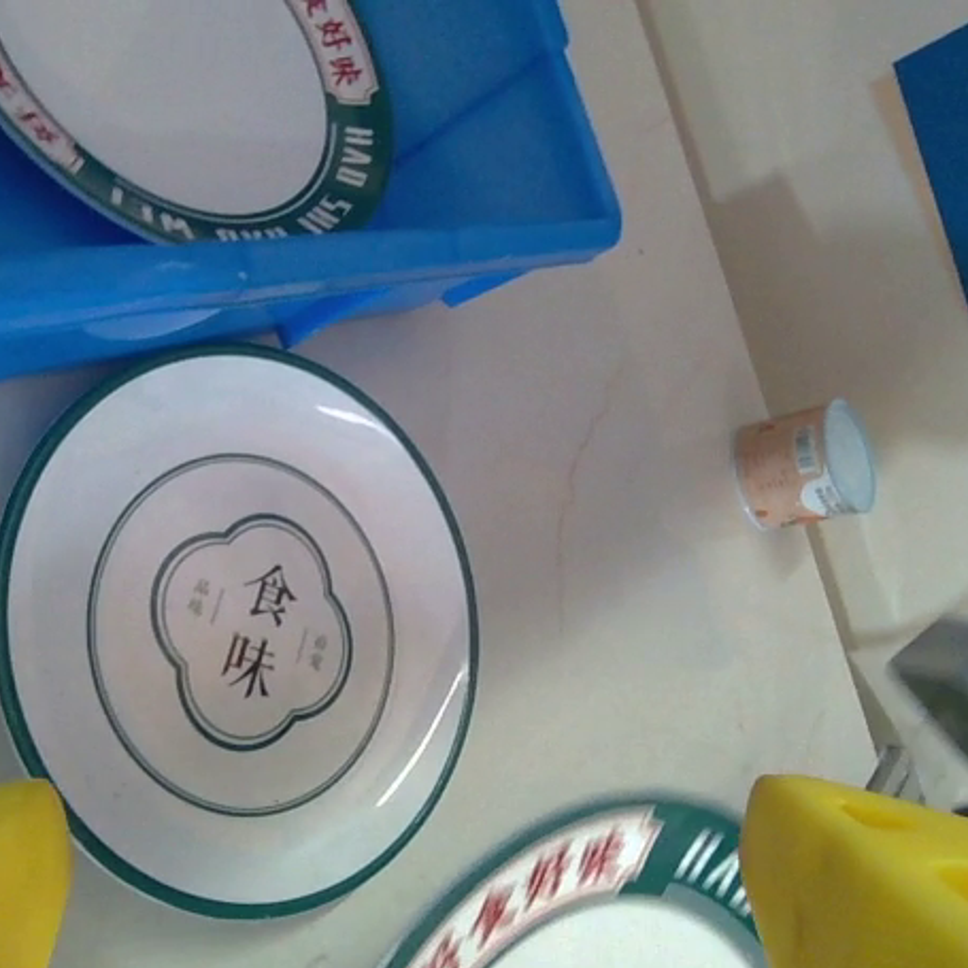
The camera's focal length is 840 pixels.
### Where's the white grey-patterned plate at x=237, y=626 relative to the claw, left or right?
left

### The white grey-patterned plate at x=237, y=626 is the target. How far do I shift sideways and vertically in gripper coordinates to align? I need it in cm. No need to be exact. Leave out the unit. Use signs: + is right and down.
(-5, 8)

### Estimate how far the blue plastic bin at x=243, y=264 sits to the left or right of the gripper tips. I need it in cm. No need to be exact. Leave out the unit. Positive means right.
-3

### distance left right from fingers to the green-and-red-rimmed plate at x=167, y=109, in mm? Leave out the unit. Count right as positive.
-81

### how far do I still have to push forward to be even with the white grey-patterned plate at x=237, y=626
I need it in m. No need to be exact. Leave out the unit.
0.16

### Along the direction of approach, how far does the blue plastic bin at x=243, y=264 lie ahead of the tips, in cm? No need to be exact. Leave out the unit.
12

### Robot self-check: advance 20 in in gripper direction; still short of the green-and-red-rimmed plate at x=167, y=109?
Nope.

